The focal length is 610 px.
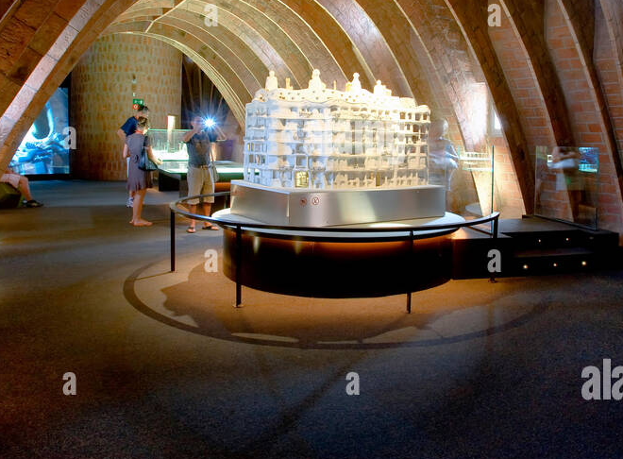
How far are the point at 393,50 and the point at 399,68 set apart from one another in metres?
0.53

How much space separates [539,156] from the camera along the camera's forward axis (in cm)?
1090

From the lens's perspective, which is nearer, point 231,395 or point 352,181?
point 231,395

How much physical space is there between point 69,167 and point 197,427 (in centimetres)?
2523

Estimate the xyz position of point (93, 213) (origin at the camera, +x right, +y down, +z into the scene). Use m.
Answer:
(-5.37, -0.43, 15.56)

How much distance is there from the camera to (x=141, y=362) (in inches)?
225

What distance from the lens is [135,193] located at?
13.5 metres

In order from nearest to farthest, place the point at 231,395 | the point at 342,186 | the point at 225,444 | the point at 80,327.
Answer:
the point at 225,444, the point at 231,395, the point at 80,327, the point at 342,186

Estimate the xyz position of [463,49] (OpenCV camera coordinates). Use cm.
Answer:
(359, -423, 1376)

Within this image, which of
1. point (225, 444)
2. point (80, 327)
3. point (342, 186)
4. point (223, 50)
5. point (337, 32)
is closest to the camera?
point (225, 444)

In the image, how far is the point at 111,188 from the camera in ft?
74.0

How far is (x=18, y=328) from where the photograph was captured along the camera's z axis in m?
6.74

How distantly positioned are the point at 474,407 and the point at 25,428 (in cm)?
323

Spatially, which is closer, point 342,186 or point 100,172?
point 342,186

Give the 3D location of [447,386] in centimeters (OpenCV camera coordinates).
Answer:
(114, 129, 508)

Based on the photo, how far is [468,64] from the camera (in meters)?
13.9

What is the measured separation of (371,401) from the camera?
4.82m

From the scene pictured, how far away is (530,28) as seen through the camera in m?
11.1

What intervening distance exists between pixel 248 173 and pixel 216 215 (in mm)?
882

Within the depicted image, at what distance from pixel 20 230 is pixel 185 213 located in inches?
257

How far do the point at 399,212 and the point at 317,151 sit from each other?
5.16 feet

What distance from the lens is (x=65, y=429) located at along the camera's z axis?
4.47 meters

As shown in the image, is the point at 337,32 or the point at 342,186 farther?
the point at 337,32
